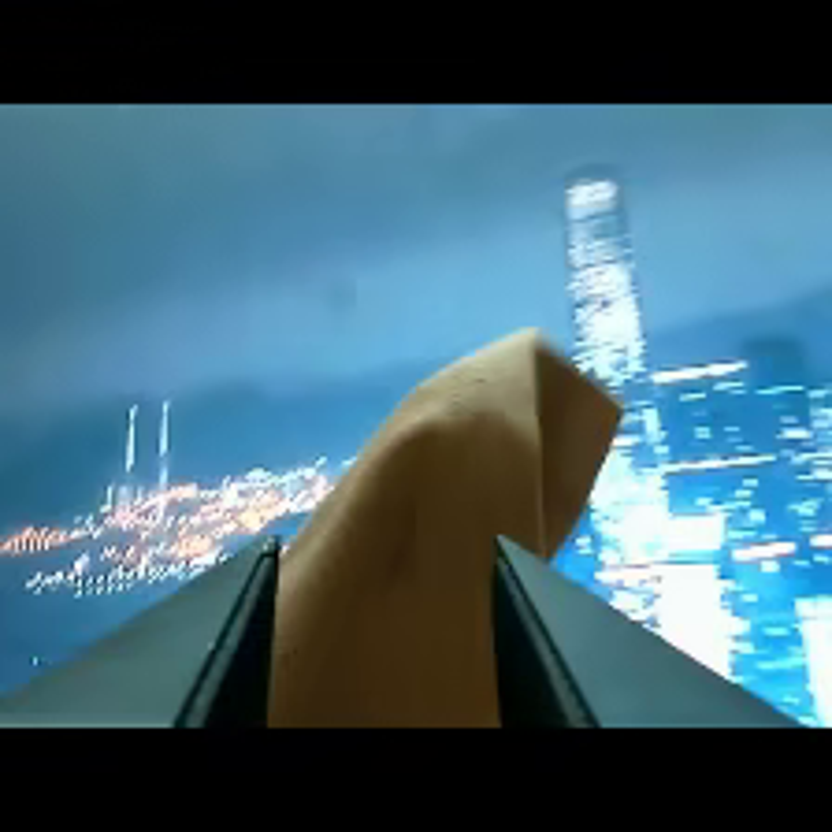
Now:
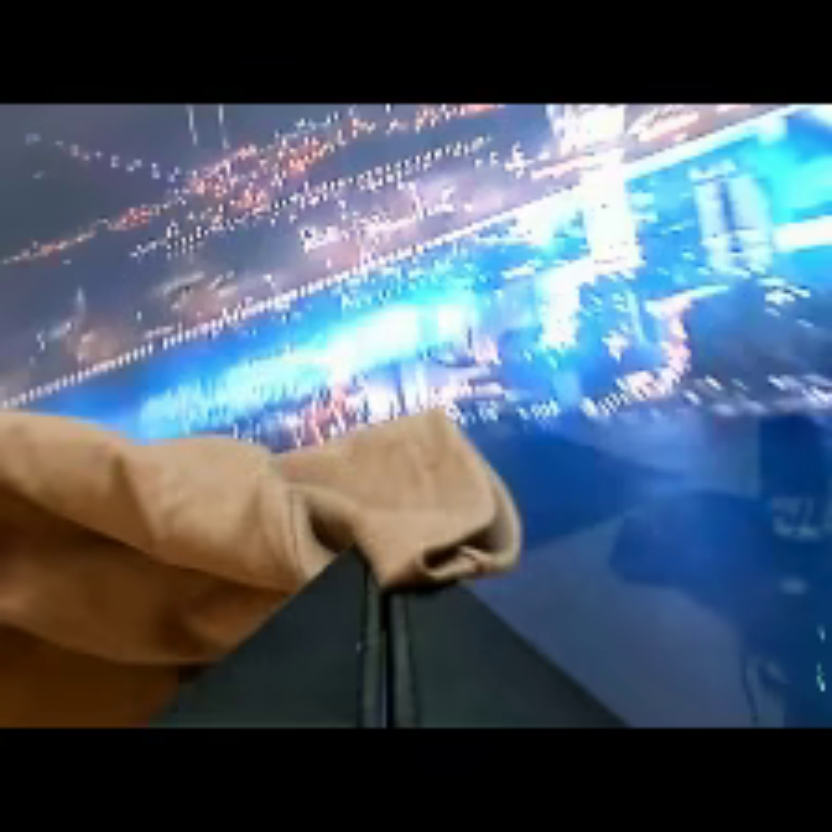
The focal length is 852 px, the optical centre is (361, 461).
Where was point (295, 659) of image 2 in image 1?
on the gripper
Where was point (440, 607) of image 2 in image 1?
on the gripper
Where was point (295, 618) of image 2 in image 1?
on the gripper
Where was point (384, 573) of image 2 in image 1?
moved
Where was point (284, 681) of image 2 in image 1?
on the gripper
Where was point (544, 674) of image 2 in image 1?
on the gripper
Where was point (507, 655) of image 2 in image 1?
on the gripper
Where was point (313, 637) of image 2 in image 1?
on the gripper
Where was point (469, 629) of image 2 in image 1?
on the gripper
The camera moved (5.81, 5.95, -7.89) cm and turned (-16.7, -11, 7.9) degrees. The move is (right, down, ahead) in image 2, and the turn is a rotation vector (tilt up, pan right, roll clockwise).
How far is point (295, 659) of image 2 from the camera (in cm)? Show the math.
Match in image 1: it moves with the camera, so can't triangulate
Estimated depth ≈ 11.3 cm
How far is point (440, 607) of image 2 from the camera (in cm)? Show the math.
Match in image 1: it moves with the camera, so can't triangulate
Estimated depth ≈ 13.1 cm
